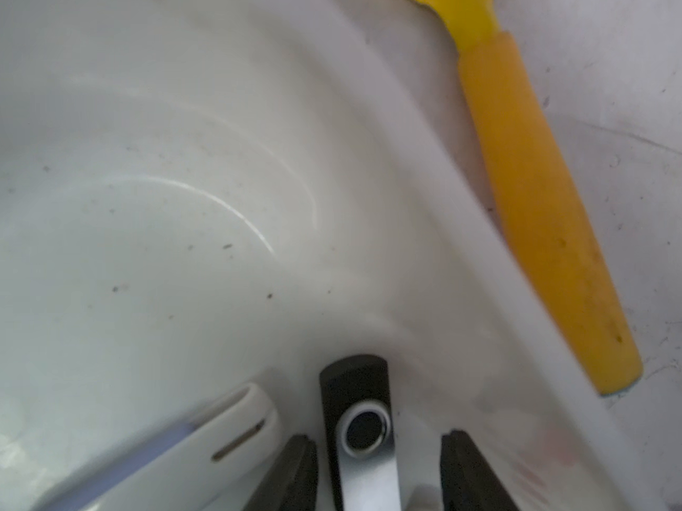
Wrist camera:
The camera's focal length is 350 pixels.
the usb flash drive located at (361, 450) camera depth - 3.8 inches
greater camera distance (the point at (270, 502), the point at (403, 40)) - The point at (403, 40)
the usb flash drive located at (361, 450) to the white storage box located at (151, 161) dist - 3.3 inches
